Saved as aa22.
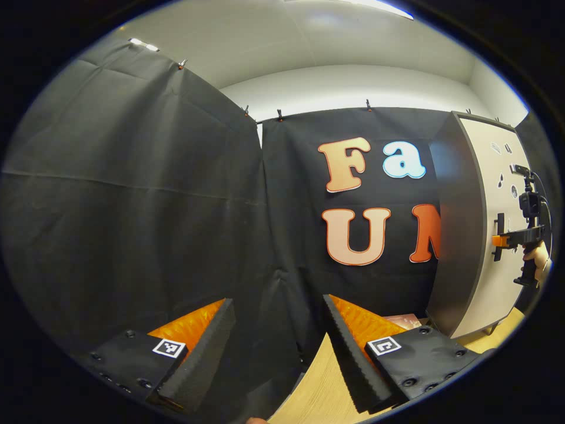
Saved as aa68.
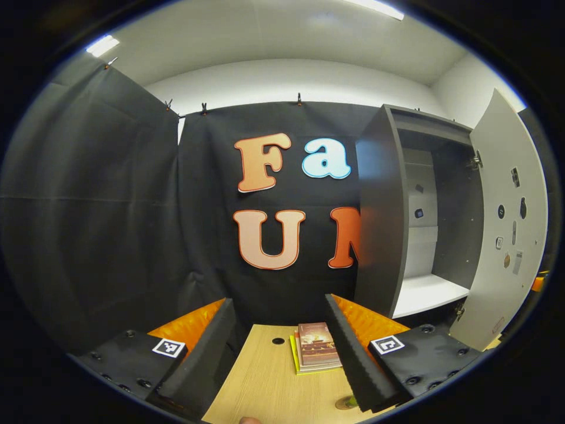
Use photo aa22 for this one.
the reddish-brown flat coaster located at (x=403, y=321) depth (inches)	21.7
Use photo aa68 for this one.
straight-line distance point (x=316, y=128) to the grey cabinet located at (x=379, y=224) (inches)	27.3
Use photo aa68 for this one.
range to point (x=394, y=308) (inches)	14.9
